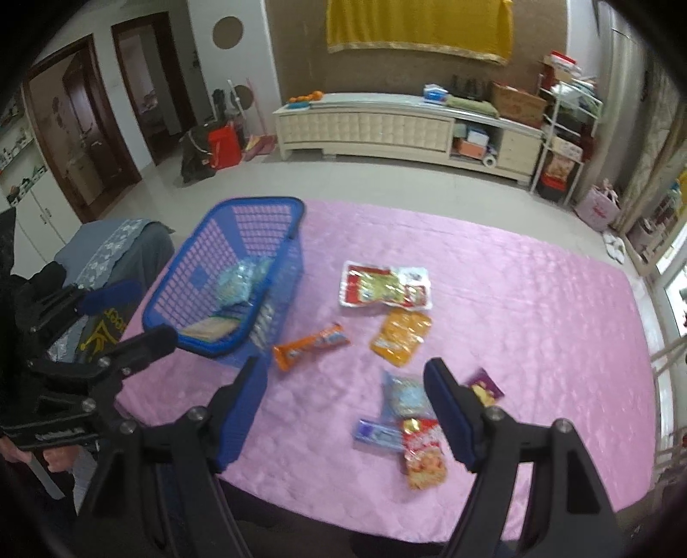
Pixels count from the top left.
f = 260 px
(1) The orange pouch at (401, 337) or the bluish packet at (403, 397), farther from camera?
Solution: orange pouch
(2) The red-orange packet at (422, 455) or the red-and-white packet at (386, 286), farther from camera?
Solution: red-and-white packet
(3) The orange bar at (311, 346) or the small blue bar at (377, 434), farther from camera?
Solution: orange bar
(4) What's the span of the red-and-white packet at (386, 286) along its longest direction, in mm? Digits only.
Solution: 146
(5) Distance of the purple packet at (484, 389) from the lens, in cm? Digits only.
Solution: 30.5
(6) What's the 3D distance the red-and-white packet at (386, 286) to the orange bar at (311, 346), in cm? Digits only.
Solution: 15.1
